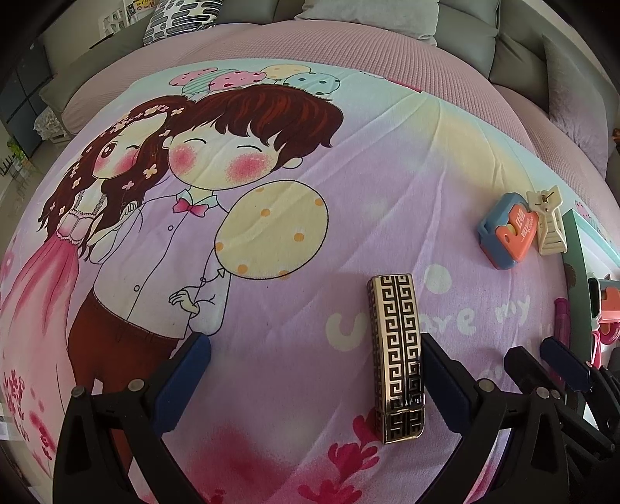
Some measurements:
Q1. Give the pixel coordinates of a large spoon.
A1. no large spoon in view

Q2. Find a gold patterned lighter and give the pixel.
A2. (397, 357)

